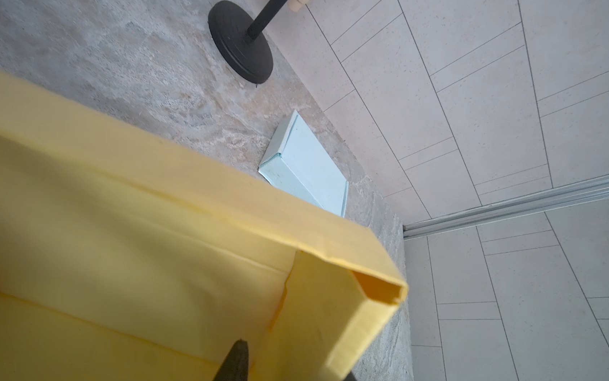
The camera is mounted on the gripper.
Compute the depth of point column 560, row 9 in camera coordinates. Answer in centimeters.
45 centimeters
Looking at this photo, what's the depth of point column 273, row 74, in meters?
0.45 meters
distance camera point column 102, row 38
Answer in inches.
9 inches
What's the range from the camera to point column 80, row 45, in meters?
0.20 meters
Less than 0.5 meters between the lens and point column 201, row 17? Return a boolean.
true
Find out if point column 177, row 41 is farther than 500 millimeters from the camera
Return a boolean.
false
